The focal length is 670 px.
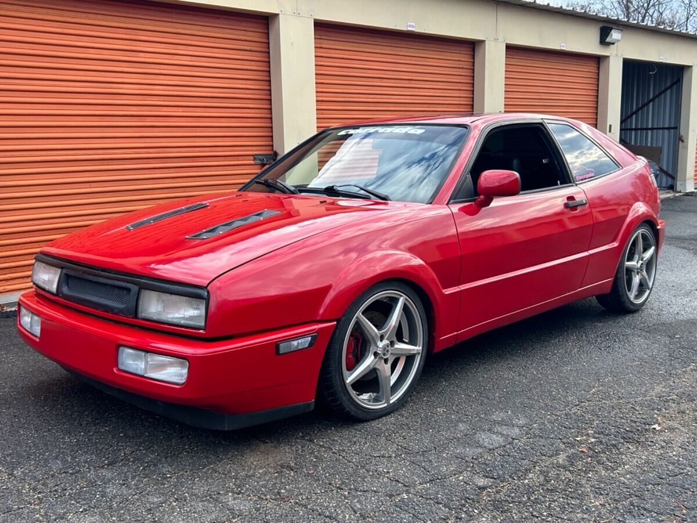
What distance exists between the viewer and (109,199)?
6723 mm

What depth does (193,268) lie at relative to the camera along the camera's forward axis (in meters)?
2.65

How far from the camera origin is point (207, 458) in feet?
9.28

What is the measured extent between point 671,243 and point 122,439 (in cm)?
776

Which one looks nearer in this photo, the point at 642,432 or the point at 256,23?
the point at 642,432

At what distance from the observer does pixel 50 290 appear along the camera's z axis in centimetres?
309

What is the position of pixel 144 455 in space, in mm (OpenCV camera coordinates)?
(-867, 825, 2838)

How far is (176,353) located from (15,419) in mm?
1263

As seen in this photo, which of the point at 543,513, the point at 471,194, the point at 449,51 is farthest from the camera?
the point at 449,51

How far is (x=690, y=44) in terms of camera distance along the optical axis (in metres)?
15.1

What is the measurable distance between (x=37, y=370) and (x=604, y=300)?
3920 mm

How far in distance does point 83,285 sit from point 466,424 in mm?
1865

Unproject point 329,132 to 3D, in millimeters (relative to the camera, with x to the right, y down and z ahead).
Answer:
(-128, -875, 4547)

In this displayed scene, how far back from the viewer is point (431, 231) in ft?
11.1

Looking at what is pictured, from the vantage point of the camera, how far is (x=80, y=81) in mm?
6383

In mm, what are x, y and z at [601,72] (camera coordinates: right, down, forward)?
(4981, -3712, 13164)

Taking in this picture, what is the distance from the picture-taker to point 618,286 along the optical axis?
4.89 m

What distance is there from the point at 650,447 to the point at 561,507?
0.72 metres

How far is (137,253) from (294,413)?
957 mm

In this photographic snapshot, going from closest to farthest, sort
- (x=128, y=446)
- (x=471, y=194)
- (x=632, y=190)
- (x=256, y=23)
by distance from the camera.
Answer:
(x=128, y=446) < (x=471, y=194) < (x=632, y=190) < (x=256, y=23)

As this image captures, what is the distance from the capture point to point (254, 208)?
137 inches

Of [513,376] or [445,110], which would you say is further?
[445,110]
